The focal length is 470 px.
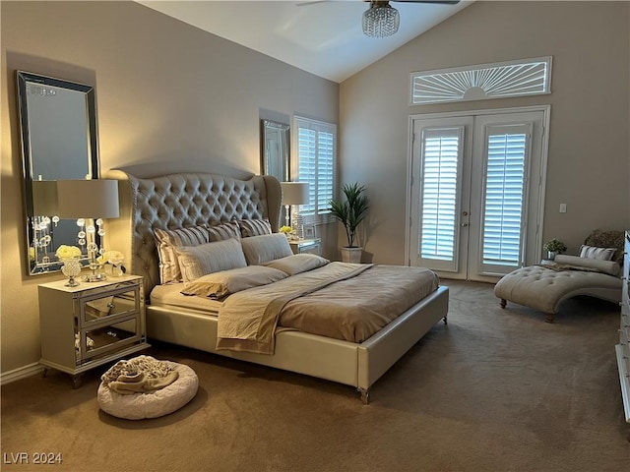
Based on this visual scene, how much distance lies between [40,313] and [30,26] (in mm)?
2103

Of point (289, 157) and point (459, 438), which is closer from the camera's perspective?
point (459, 438)

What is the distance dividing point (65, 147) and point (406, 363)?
3.21m

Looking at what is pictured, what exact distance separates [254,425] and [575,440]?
6.16 feet

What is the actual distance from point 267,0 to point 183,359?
3631 millimetres

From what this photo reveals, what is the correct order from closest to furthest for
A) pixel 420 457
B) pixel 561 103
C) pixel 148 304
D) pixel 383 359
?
pixel 420 457 → pixel 383 359 → pixel 148 304 → pixel 561 103

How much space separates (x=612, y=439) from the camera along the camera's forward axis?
269cm

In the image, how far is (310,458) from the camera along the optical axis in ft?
8.26

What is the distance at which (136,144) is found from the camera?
426 cm

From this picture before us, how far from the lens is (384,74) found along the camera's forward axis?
7184 mm

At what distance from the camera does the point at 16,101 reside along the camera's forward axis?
335 centimetres

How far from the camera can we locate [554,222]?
246 inches

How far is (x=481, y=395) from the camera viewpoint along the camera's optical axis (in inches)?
128

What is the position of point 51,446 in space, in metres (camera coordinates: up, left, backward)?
(-1.18, 1.48, -2.62)

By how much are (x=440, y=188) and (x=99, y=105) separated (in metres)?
4.79

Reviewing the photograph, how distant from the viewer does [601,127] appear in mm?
5859

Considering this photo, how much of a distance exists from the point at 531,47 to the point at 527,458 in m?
5.46

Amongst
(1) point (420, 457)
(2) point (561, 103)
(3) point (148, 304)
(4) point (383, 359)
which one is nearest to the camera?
(1) point (420, 457)

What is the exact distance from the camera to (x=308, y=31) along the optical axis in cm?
570

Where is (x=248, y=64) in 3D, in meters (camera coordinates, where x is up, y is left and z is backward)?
(2.04, 0.79, -5.55)

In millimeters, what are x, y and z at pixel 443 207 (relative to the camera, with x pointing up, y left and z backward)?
(419, -1918, -6977)

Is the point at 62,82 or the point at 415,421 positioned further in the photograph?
the point at 62,82

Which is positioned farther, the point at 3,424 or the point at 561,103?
the point at 561,103
